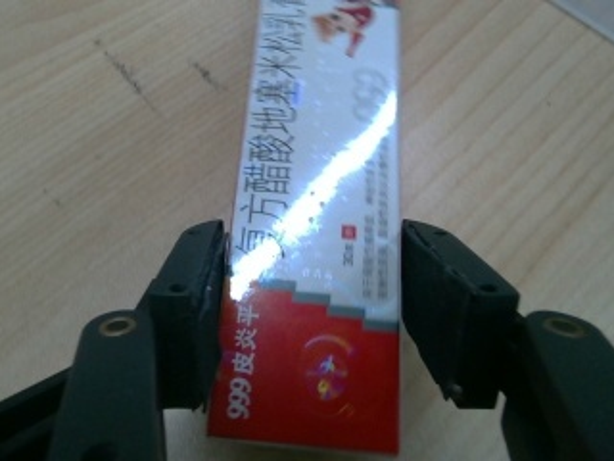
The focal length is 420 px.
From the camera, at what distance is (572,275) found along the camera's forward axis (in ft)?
0.401

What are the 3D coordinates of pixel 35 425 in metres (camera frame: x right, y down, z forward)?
(-0.041, 0.030, 0.059)

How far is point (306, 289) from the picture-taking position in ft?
0.289

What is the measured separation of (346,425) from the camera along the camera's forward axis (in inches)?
3.14

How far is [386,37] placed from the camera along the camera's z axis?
12.6 centimetres

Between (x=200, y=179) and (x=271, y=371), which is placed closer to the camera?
(x=271, y=371)

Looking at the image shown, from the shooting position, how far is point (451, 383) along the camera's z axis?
77mm

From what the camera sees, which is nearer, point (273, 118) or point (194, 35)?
point (273, 118)

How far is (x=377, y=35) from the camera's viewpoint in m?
0.121

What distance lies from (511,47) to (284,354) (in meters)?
0.131

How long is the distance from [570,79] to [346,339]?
0.400 ft

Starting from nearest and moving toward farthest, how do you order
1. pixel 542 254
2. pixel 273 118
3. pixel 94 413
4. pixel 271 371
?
pixel 94 413
pixel 271 371
pixel 273 118
pixel 542 254

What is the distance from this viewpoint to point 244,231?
0.301 ft

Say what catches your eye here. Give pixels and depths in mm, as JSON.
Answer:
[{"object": "red-and-white box", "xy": [313, 289], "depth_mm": 88}]

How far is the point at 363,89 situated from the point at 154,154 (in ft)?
0.217

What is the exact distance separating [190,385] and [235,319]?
0.016 meters

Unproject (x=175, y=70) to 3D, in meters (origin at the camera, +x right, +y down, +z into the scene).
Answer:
(-0.045, -0.055, 0.138)

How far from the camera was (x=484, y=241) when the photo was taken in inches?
4.89
